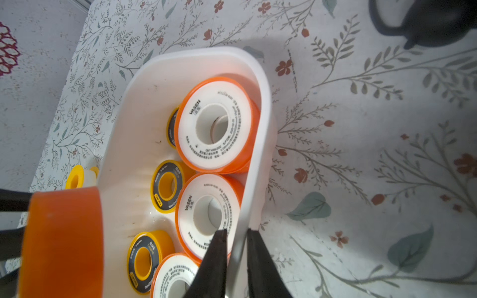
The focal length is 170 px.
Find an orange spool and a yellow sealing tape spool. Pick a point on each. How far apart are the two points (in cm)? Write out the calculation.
Orange spool: pixel (214, 146), depth ≈ 12.8 cm
Yellow sealing tape spool: pixel (151, 246), depth ≈ 17.9 cm
Difference in the image plane ≈ 12.5 cm
Depth difference = 17.9 - 12.8 = 5.1 cm
Total distance = sqrt(difference in the image plane^2 + depth difference^2) = sqrt(12.5^2 + 5.1^2) = 13.5 cm
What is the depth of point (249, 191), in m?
0.093
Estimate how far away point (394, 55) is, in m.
0.128
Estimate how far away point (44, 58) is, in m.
0.480
